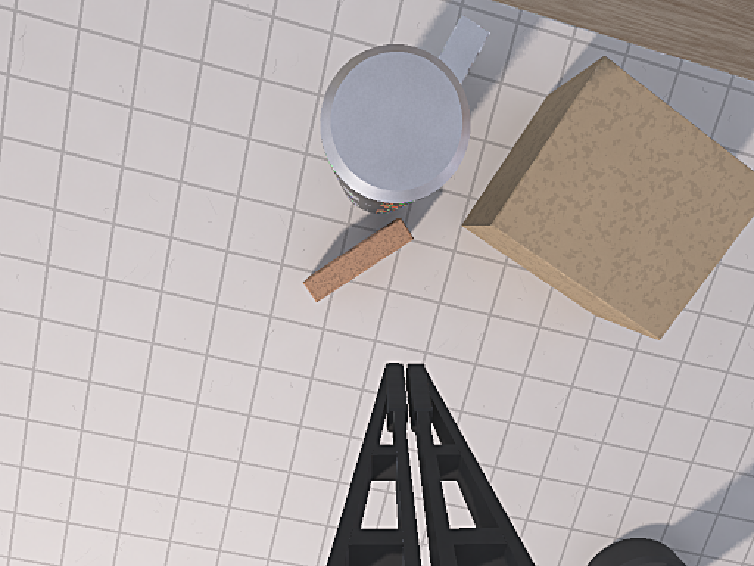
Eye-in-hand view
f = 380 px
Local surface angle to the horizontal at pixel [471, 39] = 0 degrees
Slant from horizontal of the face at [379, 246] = 0 degrees
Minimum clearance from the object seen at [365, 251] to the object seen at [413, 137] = 6 mm
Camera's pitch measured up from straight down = 9 degrees
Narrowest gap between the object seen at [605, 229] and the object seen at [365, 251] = 38 mm
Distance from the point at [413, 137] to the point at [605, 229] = 140 mm
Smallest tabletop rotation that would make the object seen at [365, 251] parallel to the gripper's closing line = 34 degrees
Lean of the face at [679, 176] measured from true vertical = 90 degrees
